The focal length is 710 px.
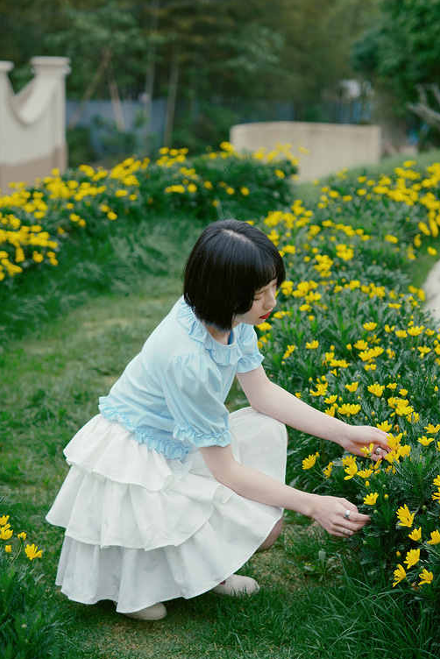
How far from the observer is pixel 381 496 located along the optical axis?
1.60 m

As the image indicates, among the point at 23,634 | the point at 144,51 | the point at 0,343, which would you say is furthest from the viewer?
the point at 144,51

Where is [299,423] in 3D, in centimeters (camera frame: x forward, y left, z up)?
(188, -21, -25)

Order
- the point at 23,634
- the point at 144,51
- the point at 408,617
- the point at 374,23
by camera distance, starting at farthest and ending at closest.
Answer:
the point at 144,51 > the point at 374,23 > the point at 408,617 > the point at 23,634

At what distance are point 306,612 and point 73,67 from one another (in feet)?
56.2

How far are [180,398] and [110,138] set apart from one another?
16233 millimetres

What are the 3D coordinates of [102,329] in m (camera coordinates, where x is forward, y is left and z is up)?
(3.70, 0.61, 0.00)

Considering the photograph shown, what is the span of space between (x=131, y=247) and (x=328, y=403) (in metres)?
2.64

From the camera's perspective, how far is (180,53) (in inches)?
726

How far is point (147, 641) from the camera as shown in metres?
1.76

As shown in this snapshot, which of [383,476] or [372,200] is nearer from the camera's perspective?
[383,476]

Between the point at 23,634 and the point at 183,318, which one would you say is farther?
the point at 183,318

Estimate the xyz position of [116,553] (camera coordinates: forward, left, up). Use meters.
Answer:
(1.74, 0.25, -0.54)

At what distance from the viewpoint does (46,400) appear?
295 cm

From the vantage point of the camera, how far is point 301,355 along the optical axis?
2368 millimetres

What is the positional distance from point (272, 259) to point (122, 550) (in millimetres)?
787

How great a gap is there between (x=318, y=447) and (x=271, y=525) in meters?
0.55

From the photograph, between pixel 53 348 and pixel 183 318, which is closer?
pixel 183 318

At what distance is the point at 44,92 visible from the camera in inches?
386

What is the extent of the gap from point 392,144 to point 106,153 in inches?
280

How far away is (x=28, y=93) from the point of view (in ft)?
33.1

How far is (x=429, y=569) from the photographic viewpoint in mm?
1447

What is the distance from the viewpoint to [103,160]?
56.2ft
